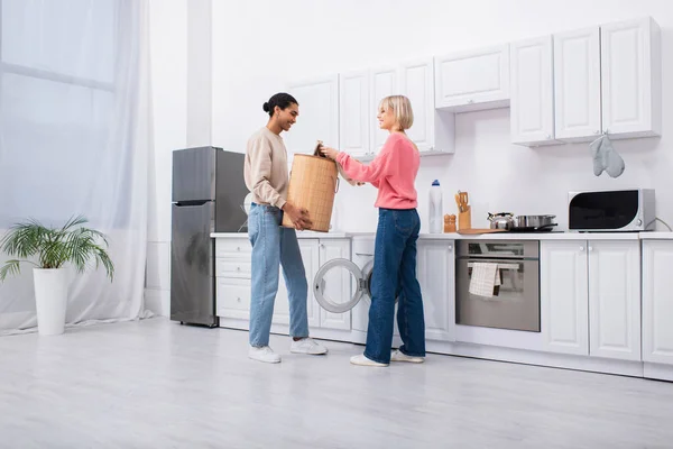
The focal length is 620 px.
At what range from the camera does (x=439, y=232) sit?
4211 mm

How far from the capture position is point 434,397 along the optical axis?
2.88 metres

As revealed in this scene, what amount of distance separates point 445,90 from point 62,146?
127 inches

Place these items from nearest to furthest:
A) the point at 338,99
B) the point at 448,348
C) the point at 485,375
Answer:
the point at 485,375
the point at 448,348
the point at 338,99

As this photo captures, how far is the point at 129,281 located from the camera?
18.6ft

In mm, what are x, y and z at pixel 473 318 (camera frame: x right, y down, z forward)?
(847, 578, 3818)

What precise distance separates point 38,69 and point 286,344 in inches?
121

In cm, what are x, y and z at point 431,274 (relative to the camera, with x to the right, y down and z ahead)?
(61, 32, 396)

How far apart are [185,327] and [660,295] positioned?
357 cm

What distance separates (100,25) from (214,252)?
90.7 inches

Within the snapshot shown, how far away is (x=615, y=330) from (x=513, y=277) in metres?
0.62

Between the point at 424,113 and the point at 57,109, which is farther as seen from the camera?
the point at 57,109

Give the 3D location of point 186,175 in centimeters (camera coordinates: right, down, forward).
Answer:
(-128, -42, 530)

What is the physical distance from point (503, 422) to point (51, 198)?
4.14 meters

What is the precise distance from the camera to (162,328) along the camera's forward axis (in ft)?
16.8

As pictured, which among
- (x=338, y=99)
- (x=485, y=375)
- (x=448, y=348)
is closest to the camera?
(x=485, y=375)

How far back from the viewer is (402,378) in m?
3.25

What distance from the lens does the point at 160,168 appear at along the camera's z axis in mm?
5973

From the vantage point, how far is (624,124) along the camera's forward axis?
11.9 feet

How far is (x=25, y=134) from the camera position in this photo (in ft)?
16.3

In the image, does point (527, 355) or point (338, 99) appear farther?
point (338, 99)

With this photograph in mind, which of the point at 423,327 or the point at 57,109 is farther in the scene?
the point at 57,109

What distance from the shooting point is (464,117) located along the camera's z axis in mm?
4473
